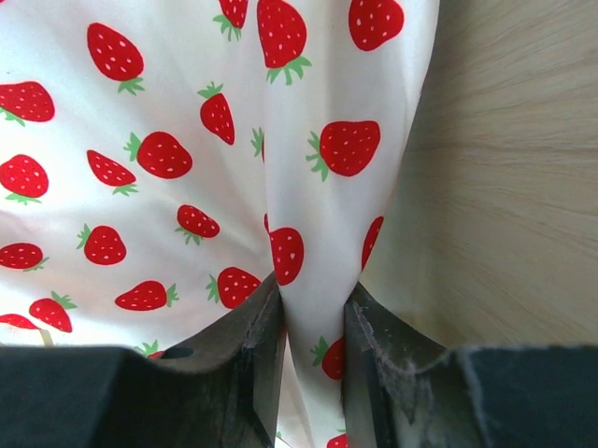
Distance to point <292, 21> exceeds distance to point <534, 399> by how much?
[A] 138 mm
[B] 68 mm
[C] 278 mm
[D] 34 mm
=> [B] 68 mm
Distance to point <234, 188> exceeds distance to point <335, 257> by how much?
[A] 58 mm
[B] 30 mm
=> [A] 58 mm
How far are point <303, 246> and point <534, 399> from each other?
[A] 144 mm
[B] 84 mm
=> [B] 84 mm
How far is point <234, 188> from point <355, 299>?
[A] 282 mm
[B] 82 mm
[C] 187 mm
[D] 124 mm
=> [B] 82 mm
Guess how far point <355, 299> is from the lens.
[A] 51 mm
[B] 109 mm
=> [B] 109 mm
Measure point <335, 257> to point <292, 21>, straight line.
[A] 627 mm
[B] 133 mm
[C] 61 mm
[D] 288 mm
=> [C] 61 mm
